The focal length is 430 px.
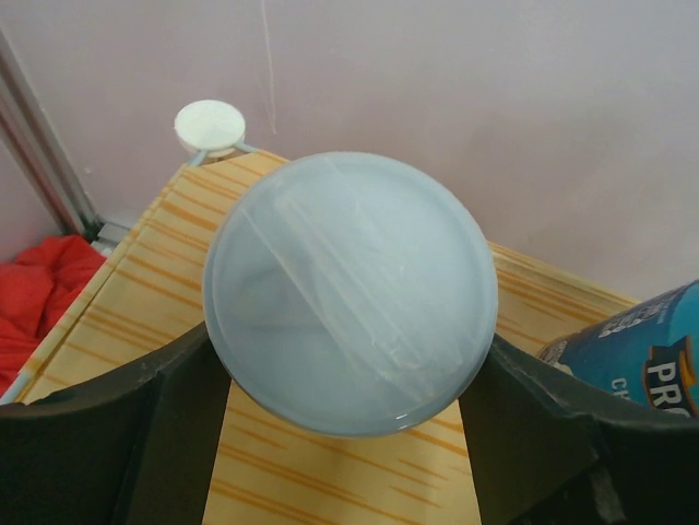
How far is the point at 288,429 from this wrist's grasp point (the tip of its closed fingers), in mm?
52

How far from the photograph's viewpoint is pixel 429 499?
6.46 inches

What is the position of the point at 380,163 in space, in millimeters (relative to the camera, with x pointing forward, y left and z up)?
(115, -7, 28)

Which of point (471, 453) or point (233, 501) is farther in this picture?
point (233, 501)

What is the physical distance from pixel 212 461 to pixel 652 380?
0.430 ft

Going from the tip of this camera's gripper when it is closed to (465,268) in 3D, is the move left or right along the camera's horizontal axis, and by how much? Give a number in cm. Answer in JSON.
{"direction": "right", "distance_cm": 3.3}

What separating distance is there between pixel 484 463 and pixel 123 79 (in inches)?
14.23

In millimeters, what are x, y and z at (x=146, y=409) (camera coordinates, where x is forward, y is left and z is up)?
(86, 42, -29)

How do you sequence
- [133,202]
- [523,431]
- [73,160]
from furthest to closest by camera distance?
[133,202], [73,160], [523,431]

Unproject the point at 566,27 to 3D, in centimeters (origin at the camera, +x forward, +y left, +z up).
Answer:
(22.1, -11.3, 12.7)

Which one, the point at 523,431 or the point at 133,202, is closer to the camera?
the point at 523,431

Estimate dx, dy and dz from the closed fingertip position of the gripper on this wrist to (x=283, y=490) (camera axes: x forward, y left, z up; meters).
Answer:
(0.006, 0.022, -0.063)

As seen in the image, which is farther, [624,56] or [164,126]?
[164,126]

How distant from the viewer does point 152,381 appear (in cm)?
8.8

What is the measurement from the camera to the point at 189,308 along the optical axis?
177mm

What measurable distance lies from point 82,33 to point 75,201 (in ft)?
0.78

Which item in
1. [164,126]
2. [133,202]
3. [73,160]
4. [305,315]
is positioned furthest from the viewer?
[133,202]

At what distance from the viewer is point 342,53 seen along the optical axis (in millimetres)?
263

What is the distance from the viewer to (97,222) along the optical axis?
52.6 centimetres

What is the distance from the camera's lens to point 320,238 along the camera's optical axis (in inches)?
4.24

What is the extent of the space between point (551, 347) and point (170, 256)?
17.9 cm

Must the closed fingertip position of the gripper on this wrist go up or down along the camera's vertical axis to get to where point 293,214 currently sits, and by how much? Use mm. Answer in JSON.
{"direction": "up", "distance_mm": 32}

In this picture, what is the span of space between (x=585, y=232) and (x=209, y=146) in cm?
29.5

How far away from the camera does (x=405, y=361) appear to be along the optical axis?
10.3 cm

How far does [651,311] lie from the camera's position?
0.463 feet

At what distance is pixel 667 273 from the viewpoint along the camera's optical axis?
1.190ft

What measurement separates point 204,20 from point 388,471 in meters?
0.28
